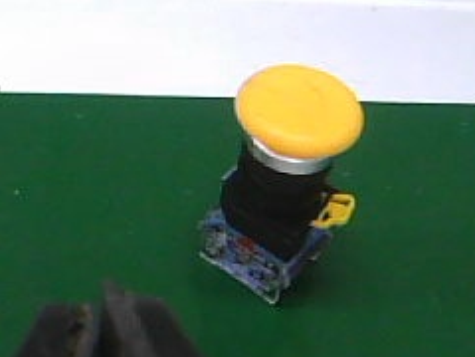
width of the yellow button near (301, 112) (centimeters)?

Best guess: 3.7 centimetres.

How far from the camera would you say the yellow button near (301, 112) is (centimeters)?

Around 28.4 centimetres.

